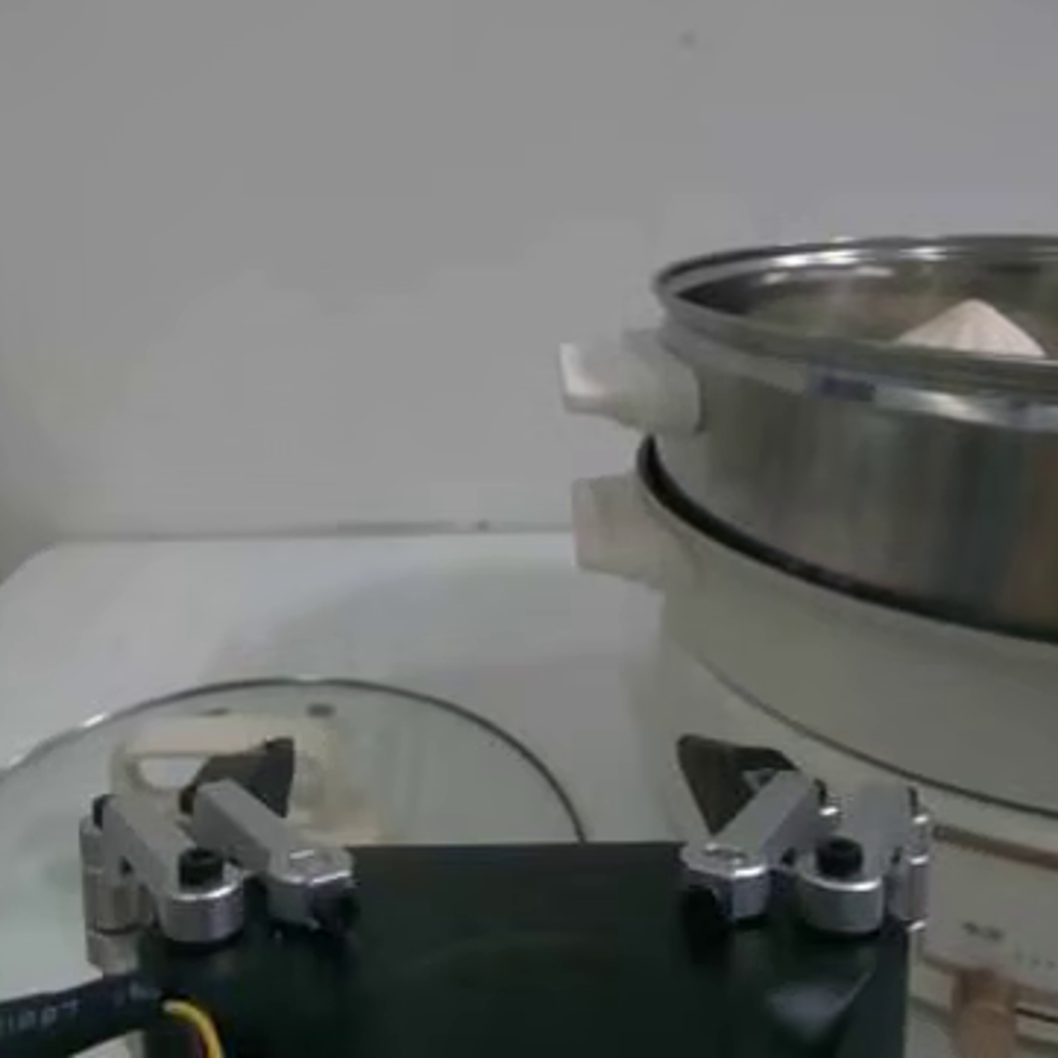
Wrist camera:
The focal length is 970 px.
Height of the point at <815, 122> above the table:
27.3 centimetres.
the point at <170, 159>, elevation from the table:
26.5 centimetres.
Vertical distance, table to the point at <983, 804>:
8.7 centimetres.
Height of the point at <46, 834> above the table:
0.0 centimetres.
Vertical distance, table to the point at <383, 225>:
21.8 centimetres.
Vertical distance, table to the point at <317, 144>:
27.0 centimetres.
